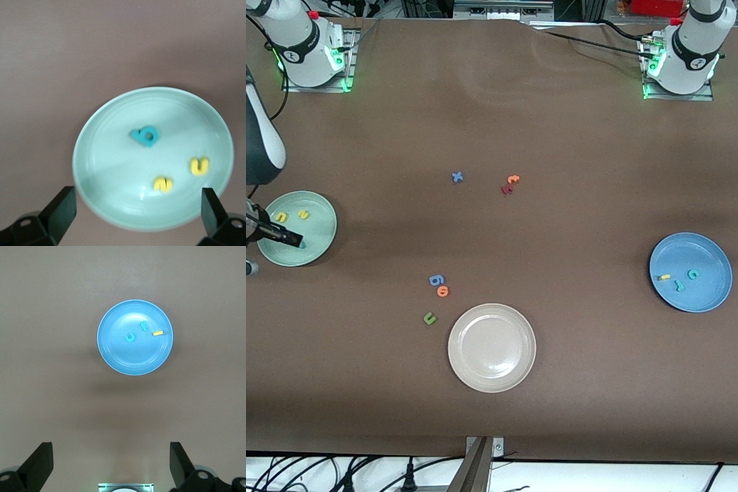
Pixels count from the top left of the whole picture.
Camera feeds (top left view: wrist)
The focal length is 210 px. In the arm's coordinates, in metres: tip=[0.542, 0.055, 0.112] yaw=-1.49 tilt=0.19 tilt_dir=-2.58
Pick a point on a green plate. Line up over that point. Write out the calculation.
Green plate: pixel (101, 147)
Spot straight below the gripper: (137, 137)
Offset right in the picture ~ -0.046 m
Offset up in the picture ~ -0.012 m
Picture right, in the arm's axes = (cos(yaw), sin(yaw)) = (cos(-1.49), sin(-1.49)) = (0.081, -0.997)
Picture up, in the arm's axes = (-sin(yaw), cos(yaw)) = (0.997, 0.081)
Move = offset right * picture right + offset up * picture up = -0.046 * (0.081, -0.997) + (-0.012) * (0.997, 0.081) = (-0.016, 0.045) m
Target = tip + move = (0.542, 0.055) + (-0.016, 0.045) = (0.526, 0.100) m
Distance to move = sqrt((-0.016)**2 + 0.045**2) = 0.048 m
Already lined up (within 0.02 m)? 0.048 >= 0.02, so no
